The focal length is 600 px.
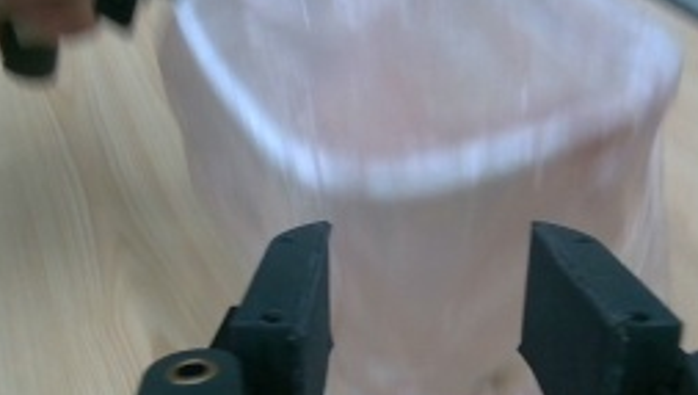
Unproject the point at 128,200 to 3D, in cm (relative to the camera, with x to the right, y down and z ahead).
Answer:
(-12.6, 0.2, 35.0)

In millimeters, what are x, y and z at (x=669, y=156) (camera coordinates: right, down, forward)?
(203, -26, 370)

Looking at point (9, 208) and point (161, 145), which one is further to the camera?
point (161, 145)

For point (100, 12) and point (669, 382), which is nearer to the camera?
point (669, 382)

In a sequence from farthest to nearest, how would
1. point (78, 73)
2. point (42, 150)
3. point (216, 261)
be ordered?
point (78, 73) > point (42, 150) > point (216, 261)

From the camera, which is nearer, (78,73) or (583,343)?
(583,343)

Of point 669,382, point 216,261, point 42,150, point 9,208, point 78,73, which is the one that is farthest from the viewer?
point 78,73

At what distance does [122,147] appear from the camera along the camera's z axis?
1.255ft

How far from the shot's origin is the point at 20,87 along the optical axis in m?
0.430

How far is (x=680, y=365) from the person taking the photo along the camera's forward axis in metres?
0.069

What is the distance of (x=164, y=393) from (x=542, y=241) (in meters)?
0.062

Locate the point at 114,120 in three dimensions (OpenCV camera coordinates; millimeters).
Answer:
(-153, -50, 402)

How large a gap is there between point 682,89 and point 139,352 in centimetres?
39.4

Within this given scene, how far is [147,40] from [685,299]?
0.409 m

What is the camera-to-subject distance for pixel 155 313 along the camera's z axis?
294 millimetres

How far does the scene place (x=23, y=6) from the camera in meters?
0.258

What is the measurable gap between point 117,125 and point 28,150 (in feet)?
0.177

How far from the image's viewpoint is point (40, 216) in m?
0.342

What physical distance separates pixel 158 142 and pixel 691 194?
1.074ft

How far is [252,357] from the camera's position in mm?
73

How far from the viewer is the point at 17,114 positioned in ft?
1.340

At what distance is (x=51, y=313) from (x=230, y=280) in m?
0.087

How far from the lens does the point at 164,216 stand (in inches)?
13.38
